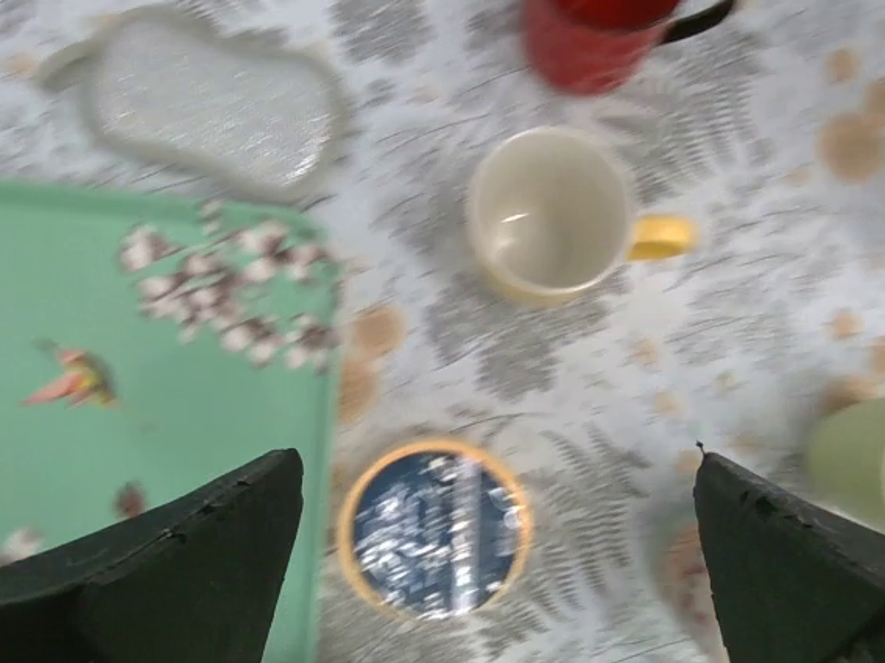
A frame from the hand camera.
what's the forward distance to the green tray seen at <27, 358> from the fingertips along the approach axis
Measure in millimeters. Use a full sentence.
The forward distance from the fingertips along the gripper's pointing direction to the green tray seen at <27, 358> is 178 millimeters.
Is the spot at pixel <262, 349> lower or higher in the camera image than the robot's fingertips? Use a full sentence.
In the camera image, the spot at pixel <262, 349> appears higher than the robot's fingertips.
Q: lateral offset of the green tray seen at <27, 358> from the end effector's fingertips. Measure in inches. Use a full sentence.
Measured sideways from the fingers, the position of the green tray seen at <27, 358> is 10.9 inches to the left.
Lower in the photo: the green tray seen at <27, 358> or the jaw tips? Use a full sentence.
In the photo, the jaw tips appear lower than the green tray seen at <27, 358>.
